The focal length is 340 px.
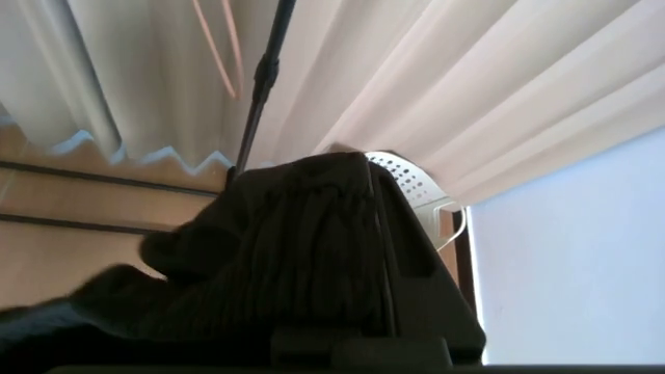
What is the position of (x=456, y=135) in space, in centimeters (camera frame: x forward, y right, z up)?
(101.9, 37.2, 15.5)

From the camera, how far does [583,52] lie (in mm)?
703

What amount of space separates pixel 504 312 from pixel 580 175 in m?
0.55

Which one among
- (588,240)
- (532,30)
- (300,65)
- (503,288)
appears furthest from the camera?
(503,288)

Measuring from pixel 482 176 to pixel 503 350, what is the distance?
63.5cm

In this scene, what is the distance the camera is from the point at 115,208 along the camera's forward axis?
1117mm

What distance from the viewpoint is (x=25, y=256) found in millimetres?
985

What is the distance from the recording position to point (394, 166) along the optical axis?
1.24m

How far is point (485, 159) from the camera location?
112.1cm

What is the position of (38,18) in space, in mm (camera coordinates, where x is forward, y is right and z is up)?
(664, -587, 336)

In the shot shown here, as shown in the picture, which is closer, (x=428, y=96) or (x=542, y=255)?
(x=428, y=96)

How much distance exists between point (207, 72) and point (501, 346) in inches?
52.12

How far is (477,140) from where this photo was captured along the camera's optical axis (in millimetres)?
1031

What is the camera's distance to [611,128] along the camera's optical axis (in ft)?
3.06

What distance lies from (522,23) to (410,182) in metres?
0.69

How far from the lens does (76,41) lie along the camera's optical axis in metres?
0.70

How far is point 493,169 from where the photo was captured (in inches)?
46.50

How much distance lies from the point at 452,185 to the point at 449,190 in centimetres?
5.2

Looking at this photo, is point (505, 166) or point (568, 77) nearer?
point (568, 77)

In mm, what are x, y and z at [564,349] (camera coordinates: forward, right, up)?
(1019, 702, -494)

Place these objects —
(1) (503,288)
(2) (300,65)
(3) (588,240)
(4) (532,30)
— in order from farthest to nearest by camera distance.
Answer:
1. (1) (503,288)
2. (3) (588,240)
3. (2) (300,65)
4. (4) (532,30)

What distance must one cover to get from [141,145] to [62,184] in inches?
11.14

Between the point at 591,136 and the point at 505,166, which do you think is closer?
the point at 591,136
